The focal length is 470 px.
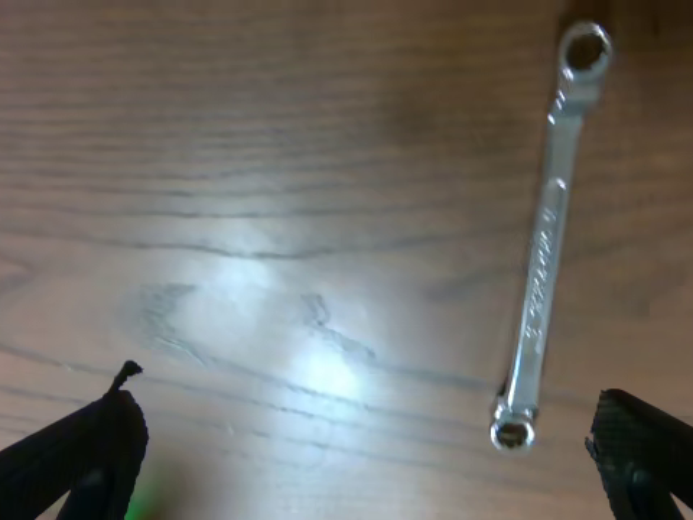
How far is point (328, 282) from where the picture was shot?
0.626 ft

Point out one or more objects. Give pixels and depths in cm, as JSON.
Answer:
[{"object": "wrench", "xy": [549, 246], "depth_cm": 16.9}]

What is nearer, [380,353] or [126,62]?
[126,62]

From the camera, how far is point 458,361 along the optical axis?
19.5 centimetres

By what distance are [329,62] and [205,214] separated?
7.6cm

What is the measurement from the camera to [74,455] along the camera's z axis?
78mm

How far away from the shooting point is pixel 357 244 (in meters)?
0.18

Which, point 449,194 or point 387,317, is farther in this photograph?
point 387,317

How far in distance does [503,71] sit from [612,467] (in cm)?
12.0

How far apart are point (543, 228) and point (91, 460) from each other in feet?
0.49

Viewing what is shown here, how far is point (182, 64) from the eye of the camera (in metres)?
0.17

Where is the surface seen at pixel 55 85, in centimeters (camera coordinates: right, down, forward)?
(-10.9, -6.5, 17.8)

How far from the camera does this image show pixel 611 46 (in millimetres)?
140

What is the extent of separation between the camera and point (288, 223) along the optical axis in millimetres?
184

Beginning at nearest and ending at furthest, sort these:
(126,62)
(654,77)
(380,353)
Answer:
(654,77) → (126,62) → (380,353)

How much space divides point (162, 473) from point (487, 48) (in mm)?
252

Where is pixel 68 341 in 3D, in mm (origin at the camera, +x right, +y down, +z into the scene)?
(-131, 39, 225)

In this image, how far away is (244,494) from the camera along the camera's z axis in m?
0.25
